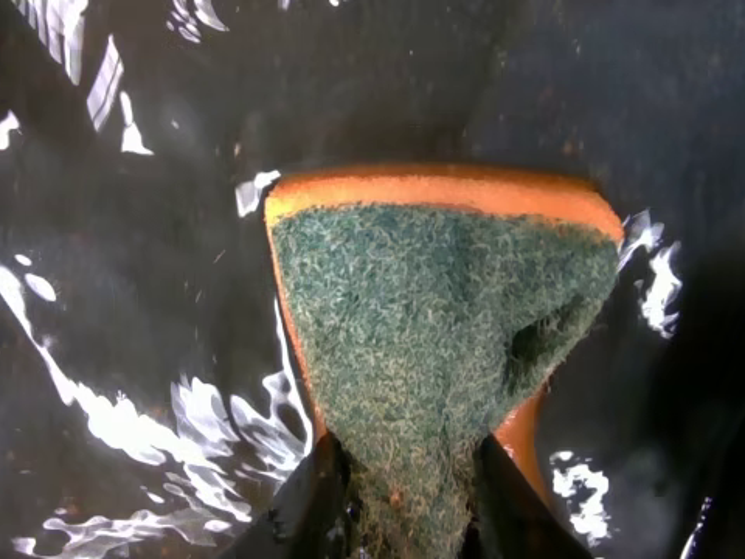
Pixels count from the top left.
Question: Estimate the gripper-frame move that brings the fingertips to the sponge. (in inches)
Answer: right: 0.3 inches, up: 1.6 inches and forward: 0.0 inches

